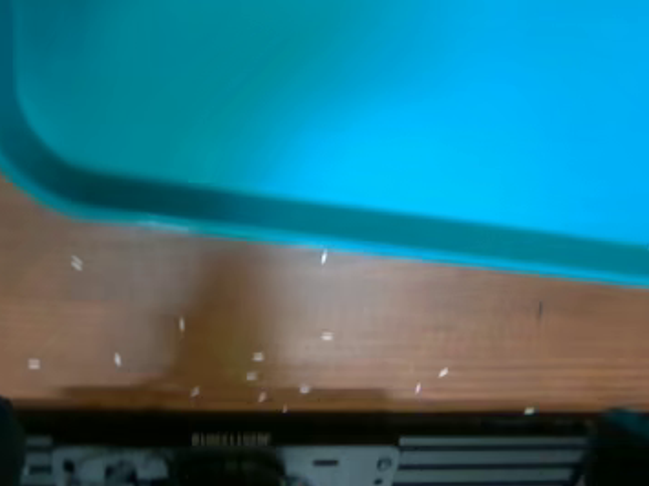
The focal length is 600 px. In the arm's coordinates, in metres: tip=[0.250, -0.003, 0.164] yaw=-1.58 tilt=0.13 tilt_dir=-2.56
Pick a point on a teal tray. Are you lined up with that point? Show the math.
Teal tray: at (543, 83)
Where the gripper would land: (275, 78)
Offset right in the image ≈ 0.112 m
Offset up in the image ≈ -0.004 m
Image right, in the arm's axes = (cos(yaw), sin(yaw)) = (cos(-1.58), sin(-1.58)) = (-0.009, -1.000)
Image up, in the arm's axes = (-sin(yaw), cos(yaw)) = (1.000, -0.009)
Move = offset right · image right + offset up · image up = 0.112 · (-0.009, -1.000) + (-0.004) · (1.000, -0.009) = (-0.005, -0.112) m
New position = tip + move = (0.250, -0.003) + (-0.005, -0.112) = (0.245, -0.115) m
Distance to move = √((-0.005)² + (-0.112)²) = 0.112 m
Lined up (within 0.02 m)? 0.112 ≥ 0.02, so no
